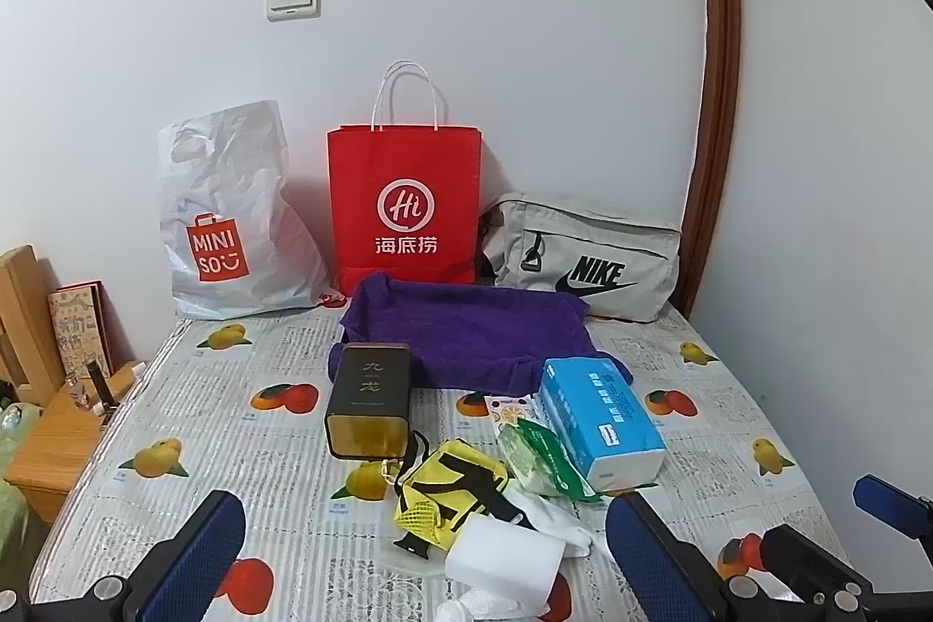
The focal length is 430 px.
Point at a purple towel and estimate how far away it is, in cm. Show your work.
Pixel: (470, 338)
Opposite edges: (341, 323), (598, 351)
Size in the image = √((598 − 341)² + (351 − 323)²) = 259 px
True size ≈ 35.0 cm
Depth = focal length × true size / size in the image = 430 × 35.0 / 259 = 58.1 cm
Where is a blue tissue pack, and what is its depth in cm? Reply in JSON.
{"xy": [611, 440], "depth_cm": 38.0}
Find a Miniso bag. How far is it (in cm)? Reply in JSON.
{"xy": [240, 252], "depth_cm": 54.9}
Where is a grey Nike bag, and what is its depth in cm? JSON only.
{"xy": [583, 249], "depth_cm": 64.1}
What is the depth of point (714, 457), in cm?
43.3
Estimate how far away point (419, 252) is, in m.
0.669
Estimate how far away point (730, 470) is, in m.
0.413
